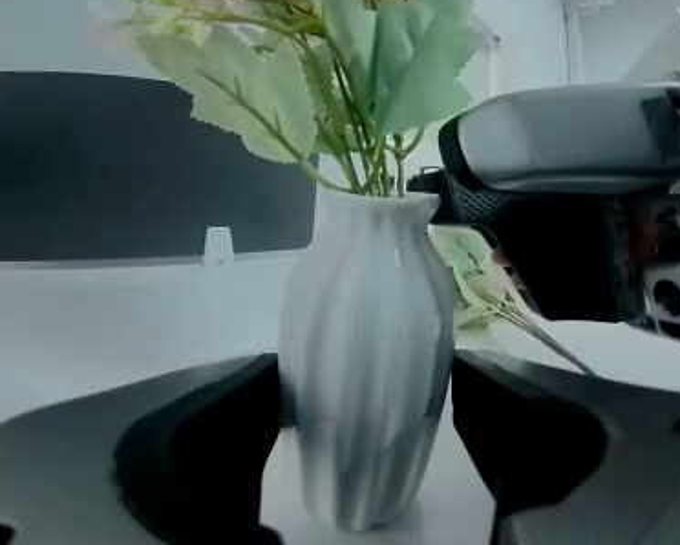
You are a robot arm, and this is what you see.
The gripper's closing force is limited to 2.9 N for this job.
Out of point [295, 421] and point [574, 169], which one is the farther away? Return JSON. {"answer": "point [295, 421]"}
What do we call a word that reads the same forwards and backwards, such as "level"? A word that reads the same in both directions is called a palindrome.
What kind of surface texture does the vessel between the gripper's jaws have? Wavy vertical ridges
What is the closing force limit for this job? The closing force is limited to 2.9 N.
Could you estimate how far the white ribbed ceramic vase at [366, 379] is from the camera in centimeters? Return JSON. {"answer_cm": 7.2}
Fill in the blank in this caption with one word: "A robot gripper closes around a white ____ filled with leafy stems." Vase
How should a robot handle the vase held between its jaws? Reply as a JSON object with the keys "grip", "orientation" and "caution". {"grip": "gentle but firm, on both sides of the body", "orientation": "upright", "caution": "avoid knocking it or crushing the stems and leaves"}
